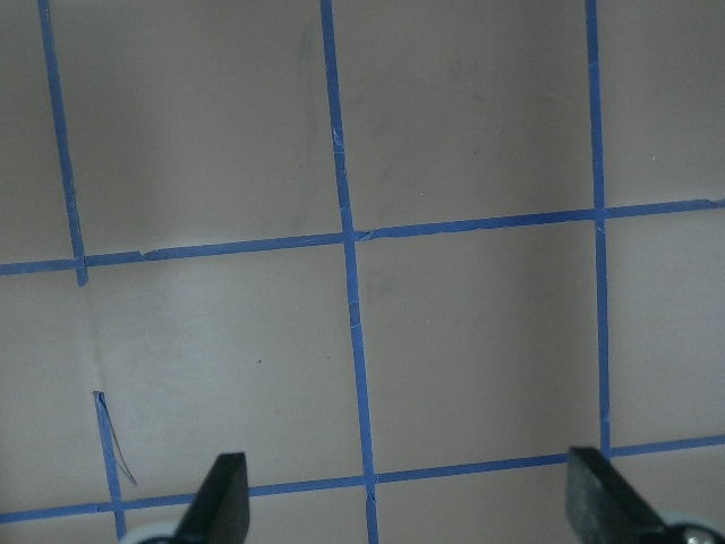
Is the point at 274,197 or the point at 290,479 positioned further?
the point at 290,479

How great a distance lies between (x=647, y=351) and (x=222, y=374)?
0.413m

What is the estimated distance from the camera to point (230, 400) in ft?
1.651

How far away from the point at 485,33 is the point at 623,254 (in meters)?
0.243

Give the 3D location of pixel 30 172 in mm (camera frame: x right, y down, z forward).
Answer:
(-299, -89, 469)

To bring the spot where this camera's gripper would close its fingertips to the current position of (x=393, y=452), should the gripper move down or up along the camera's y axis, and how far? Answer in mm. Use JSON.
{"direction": "down", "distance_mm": 120}

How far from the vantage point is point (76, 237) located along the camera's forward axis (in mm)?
477

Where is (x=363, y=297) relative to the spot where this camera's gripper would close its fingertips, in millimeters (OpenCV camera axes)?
(-13, -34, 336)

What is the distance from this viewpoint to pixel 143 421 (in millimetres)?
502

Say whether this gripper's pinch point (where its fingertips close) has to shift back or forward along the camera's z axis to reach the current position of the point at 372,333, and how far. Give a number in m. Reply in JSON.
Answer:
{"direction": "forward", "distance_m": 0.341}

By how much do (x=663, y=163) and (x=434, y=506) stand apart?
0.397 metres

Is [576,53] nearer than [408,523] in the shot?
Yes

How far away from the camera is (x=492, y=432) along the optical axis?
51.9 cm

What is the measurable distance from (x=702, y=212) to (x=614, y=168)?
0.098 meters

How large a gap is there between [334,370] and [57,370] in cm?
25.9

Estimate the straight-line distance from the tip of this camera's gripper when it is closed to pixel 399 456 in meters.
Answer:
0.379

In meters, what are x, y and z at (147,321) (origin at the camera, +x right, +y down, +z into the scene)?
(-0.202, 0.046, 0.490)

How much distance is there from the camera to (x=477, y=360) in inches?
20.05

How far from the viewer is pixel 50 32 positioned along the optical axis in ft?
1.493

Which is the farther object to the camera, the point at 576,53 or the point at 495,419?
the point at 495,419

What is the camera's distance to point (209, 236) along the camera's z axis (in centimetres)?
48.3

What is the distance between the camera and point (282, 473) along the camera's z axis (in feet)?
1.688

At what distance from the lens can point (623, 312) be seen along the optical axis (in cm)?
51.0

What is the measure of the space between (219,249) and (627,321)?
395 millimetres

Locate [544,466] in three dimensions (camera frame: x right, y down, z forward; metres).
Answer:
(0.179, 0.194, 0.526)
